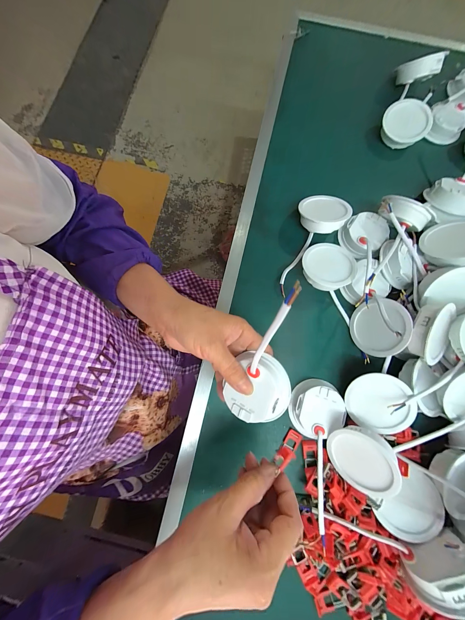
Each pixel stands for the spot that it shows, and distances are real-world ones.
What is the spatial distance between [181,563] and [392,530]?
0.785 feet

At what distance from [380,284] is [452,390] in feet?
0.488

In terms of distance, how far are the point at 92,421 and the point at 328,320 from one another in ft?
1.002

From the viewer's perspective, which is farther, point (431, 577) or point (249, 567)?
point (431, 577)

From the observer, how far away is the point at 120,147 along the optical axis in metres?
1.302

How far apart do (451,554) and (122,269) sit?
17.44 inches

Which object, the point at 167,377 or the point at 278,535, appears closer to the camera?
the point at 278,535

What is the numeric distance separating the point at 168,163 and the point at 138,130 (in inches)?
10.18

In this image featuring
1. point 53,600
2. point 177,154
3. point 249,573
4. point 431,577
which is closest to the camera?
point 249,573

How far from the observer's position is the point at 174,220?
121.6 centimetres

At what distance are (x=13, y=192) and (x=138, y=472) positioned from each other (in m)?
0.398

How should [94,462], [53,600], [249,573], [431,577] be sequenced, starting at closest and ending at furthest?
[249,573] < [53,600] < [431,577] < [94,462]

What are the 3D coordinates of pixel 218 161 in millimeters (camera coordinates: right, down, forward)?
(-78, -859, 1319)

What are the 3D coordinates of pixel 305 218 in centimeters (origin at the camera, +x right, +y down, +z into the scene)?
(10.3, -12.9, 32.1)

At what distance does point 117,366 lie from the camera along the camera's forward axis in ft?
0.755

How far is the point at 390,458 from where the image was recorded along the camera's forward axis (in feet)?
0.749

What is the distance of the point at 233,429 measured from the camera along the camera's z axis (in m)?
0.296

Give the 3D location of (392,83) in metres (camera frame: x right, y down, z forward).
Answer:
(0.295, -0.419, 0.421)

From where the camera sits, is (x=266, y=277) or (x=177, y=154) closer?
(x=266, y=277)

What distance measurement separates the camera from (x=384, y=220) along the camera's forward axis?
33.3cm

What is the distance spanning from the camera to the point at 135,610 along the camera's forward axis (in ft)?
0.523

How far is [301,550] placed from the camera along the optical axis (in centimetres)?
26.8

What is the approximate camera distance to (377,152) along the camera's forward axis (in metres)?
0.416
